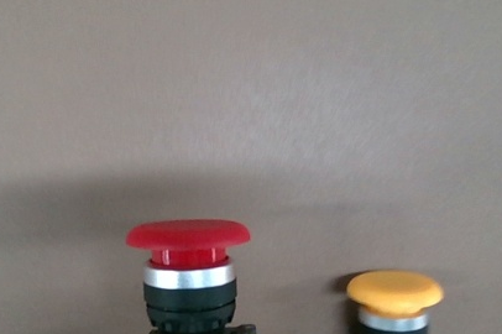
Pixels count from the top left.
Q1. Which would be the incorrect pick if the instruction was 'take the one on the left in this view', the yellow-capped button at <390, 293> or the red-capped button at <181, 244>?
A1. the yellow-capped button

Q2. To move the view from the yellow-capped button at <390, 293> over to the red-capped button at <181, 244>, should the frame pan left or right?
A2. left

